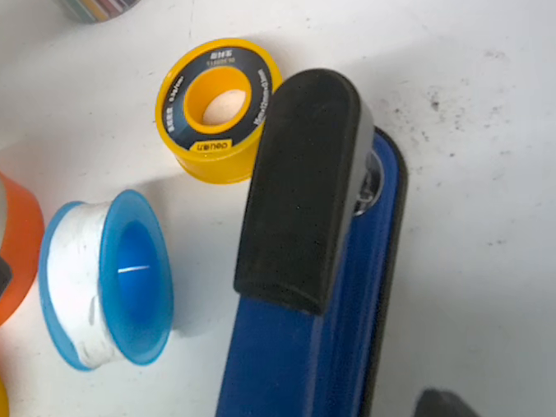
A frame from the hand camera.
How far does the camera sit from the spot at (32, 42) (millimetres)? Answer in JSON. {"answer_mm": 285}
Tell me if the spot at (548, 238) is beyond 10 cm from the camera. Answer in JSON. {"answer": true}
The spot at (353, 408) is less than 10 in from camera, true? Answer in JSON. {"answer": true}
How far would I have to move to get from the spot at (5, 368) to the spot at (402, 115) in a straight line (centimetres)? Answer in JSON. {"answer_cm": 18.3}
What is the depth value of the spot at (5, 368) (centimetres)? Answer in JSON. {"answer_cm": 22.4}
